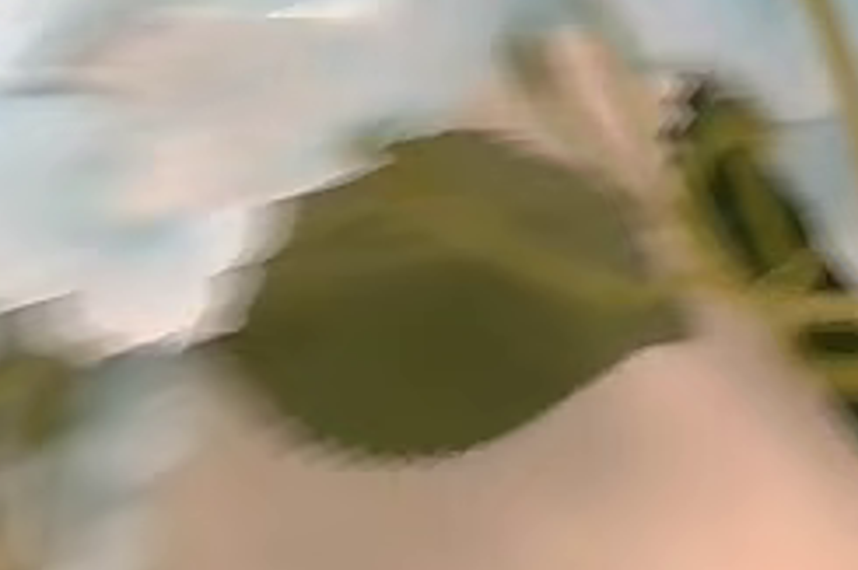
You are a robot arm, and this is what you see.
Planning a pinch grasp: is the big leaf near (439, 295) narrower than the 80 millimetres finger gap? Yep.
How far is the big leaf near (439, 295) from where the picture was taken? The big leaf near (439, 295) has a depth from the camera of 20.9 centimetres.
